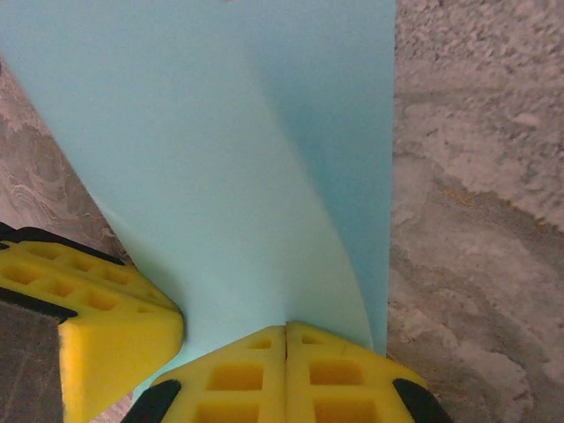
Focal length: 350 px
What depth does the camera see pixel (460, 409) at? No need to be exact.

It's about 0.07 m away.

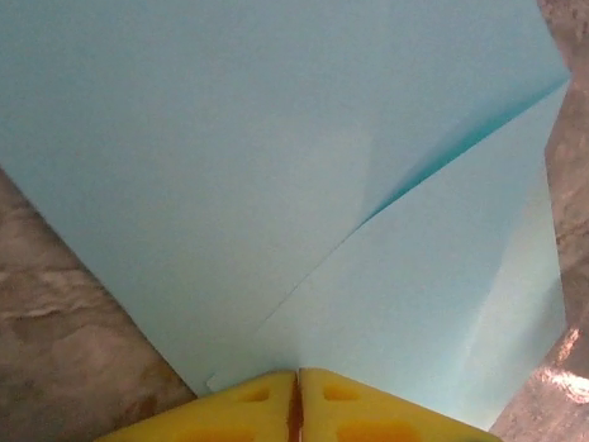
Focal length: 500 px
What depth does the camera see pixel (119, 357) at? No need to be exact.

It's about 0.07 m away.

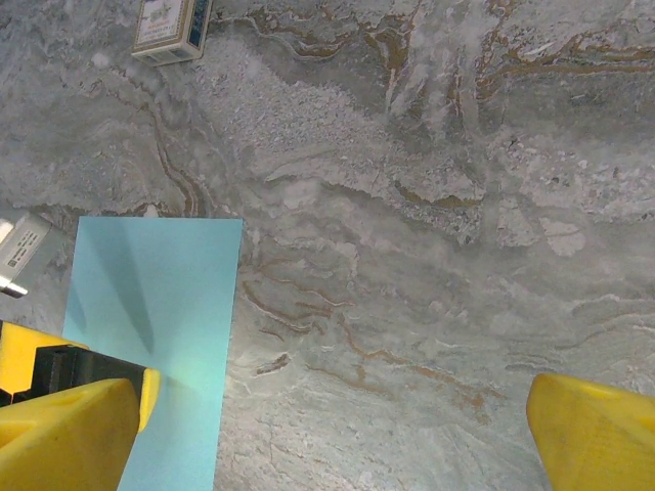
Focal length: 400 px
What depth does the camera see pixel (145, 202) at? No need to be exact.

It's about 0.29 m away.

